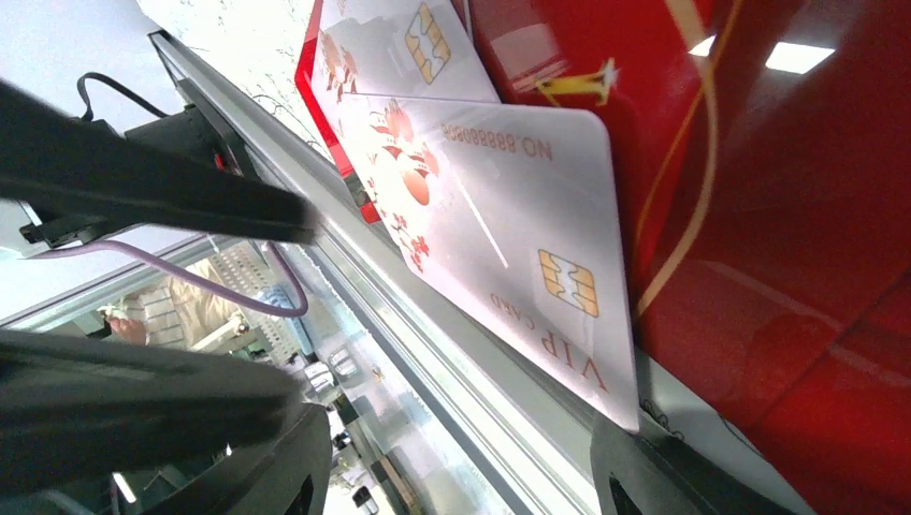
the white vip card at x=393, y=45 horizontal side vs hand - left
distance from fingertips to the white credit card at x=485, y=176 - 5 cm
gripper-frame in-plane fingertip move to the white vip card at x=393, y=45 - left 1 cm, up 7 cm
